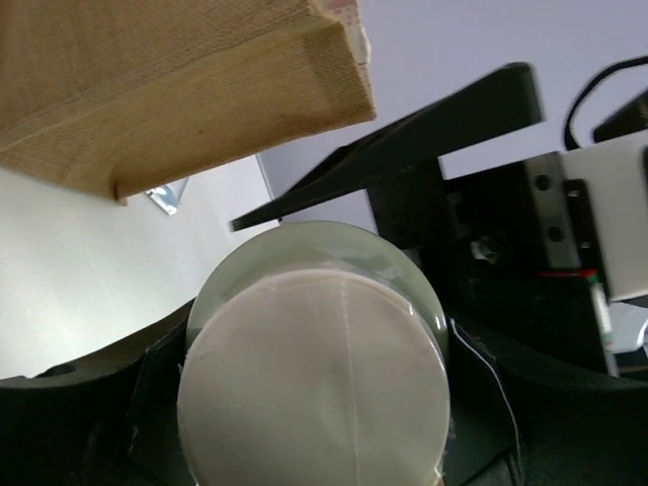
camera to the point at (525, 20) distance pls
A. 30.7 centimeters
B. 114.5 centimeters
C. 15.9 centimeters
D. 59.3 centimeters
D
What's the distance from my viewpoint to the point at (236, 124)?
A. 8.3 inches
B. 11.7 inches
B
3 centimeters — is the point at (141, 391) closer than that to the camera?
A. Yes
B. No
B
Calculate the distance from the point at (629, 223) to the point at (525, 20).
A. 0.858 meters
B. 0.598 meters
B
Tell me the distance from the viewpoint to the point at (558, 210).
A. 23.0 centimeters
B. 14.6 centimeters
B
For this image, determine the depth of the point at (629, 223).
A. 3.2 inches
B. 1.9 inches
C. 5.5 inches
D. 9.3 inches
C
